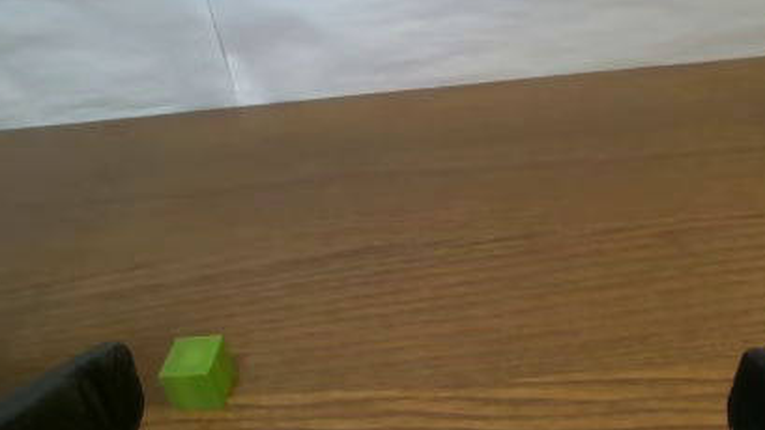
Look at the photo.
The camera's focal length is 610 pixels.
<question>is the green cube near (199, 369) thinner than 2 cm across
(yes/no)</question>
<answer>No</answer>
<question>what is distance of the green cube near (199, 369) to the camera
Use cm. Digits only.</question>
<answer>31</answer>
